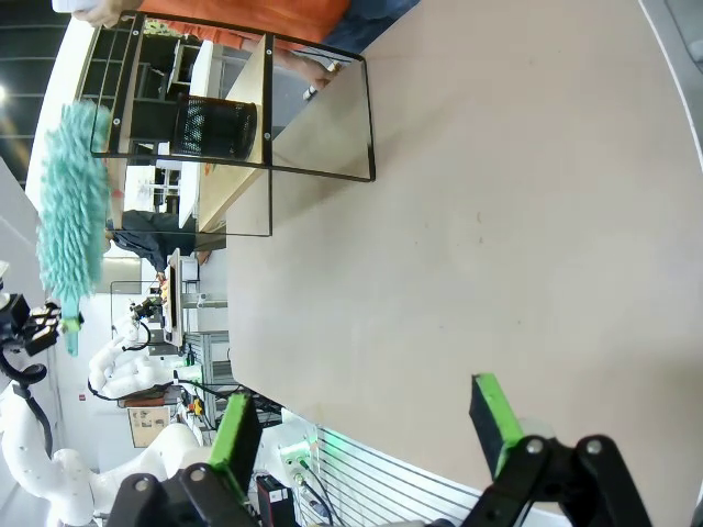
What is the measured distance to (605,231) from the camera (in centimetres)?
26.4

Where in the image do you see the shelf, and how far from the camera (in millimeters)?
(268, 121), 445 millimeters

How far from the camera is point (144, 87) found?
495.5 cm

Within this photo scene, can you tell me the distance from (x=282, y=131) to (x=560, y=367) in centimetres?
73.4

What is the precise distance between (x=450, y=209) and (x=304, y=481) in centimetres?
85.8

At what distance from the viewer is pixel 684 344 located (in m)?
0.206

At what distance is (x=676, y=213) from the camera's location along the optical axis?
0.696 feet

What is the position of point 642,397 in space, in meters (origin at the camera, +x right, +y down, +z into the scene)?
(0.220, 0.096, 0.232)

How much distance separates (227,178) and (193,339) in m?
2.258

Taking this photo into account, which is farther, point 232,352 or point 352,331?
point 232,352

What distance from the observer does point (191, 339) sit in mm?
2588

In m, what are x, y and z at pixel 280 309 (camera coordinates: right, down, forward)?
(-0.151, 0.078, 0.822)

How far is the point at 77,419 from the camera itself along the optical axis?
4869 mm

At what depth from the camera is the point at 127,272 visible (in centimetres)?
564.0

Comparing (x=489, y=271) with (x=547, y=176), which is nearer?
(x=547, y=176)

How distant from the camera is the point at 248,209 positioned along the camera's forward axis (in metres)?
1.009

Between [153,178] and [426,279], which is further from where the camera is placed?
[153,178]

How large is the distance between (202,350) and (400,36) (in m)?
2.307
